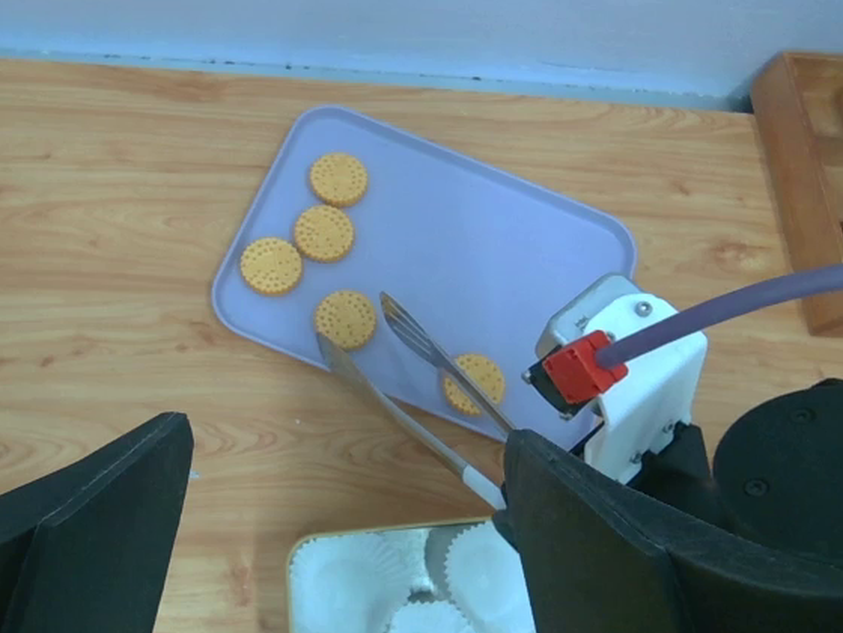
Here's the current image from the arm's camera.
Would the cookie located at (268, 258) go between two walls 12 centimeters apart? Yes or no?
yes
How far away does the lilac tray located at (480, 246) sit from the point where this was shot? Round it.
54 centimeters
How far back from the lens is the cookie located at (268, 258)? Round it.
50 centimeters
